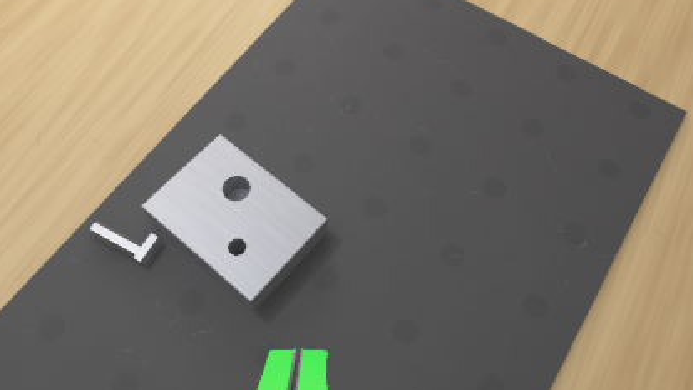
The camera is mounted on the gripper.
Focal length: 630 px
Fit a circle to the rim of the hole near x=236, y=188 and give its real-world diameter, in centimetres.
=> 1.5 cm
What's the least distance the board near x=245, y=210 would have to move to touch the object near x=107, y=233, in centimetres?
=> 0.4 cm
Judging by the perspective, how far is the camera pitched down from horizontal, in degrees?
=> 65°
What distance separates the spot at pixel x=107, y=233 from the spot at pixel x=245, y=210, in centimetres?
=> 7.3 cm
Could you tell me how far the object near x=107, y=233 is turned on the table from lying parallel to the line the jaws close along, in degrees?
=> 27°
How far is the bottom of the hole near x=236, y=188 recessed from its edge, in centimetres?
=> 1.5 cm
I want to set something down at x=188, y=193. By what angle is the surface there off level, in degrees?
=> 0°
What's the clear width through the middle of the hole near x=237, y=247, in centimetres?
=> 0.9 cm
